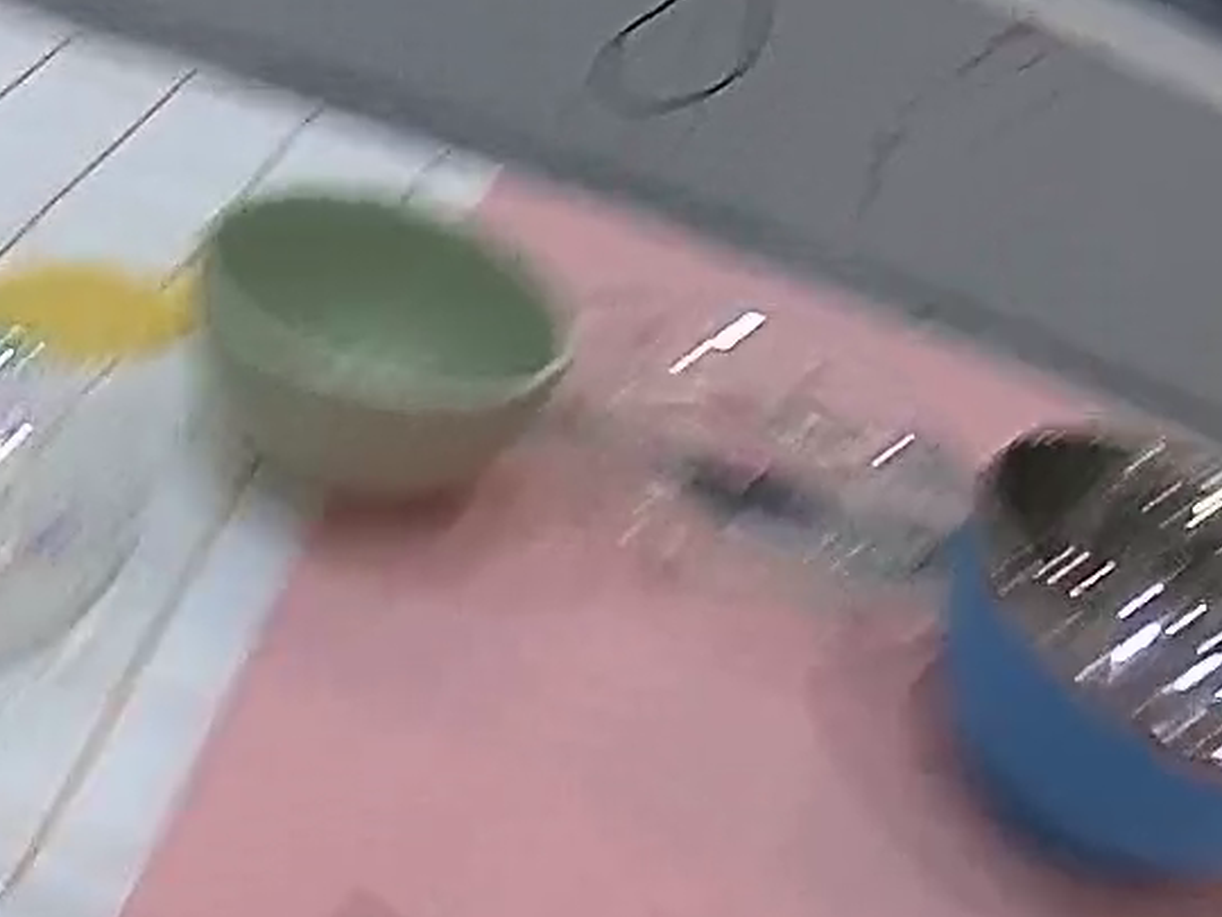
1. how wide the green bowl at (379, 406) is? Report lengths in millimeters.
I'd say 83 millimeters.
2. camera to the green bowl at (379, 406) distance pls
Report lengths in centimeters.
Somewhere near 37.0 centimeters.
